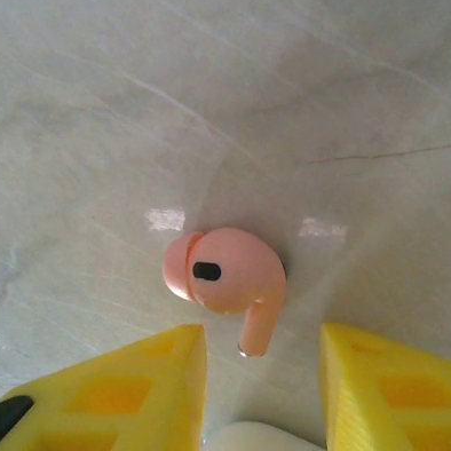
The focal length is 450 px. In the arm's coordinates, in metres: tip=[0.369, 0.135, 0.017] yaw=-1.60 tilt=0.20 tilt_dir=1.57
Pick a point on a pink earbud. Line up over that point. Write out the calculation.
Pink earbud: at (224, 268)
Where the gripper would land: (260, 347)
Offset right in the picture: about -0.006 m
Offset up in the picture: about 0.022 m
Picture right, in the arm's axes = (cos(yaw), sin(yaw)) = (cos(-1.60), sin(-1.60)) = (-0.029, -1.000)
Picture up, in the arm's axes = (-sin(yaw), cos(yaw)) = (1.000, -0.029)
Move = offset right * picture right + offset up * picture up = -0.006 * (-0.029, -1.000) + 0.022 * (1.000, -0.029) = (0.022, 0.005) m
Goal = tip + move = (0.369, 0.135) + (0.022, 0.005) = (0.391, 0.140) m
Length of the move = sqrt(0.022^2 + 0.005^2) = 0.023 m
Lined up to begin with (within 0.02 m)? 0.023 >= 0.02, so no
